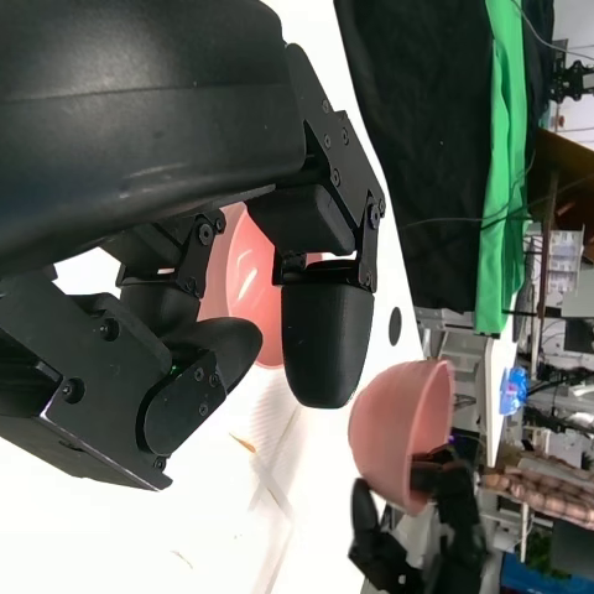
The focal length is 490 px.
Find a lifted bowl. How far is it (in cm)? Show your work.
Position in the image: (401, 427)
Edges: (387, 500), (410, 362)
Apparent size = sqrt((410 - 387)^2 + (500 - 362)^2) = 140 px
Actual size: about 9.9 cm
Distance from the camera = focal length * actual size / apparent size = 490 * 9.9 / 140 = 34.6 cm
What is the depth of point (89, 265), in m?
0.250
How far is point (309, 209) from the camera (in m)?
0.116
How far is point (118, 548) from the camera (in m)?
0.283
